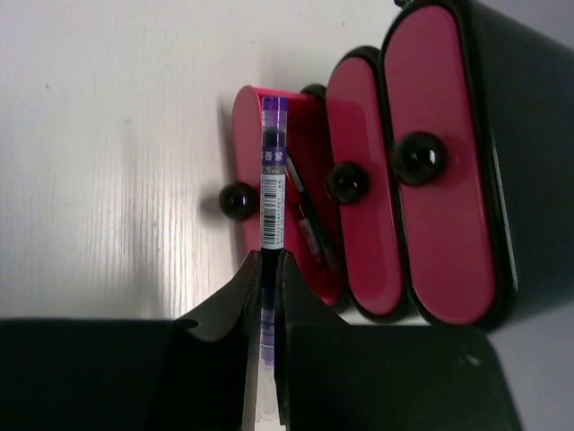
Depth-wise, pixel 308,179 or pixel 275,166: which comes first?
pixel 275,166
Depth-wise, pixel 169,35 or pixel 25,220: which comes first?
pixel 25,220
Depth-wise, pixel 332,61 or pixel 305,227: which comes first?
pixel 305,227
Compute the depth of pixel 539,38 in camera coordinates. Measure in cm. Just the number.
22.7
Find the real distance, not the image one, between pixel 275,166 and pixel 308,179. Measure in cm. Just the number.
16.7
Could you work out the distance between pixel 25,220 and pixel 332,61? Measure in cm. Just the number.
31.6
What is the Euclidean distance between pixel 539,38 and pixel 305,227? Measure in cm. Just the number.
20.7
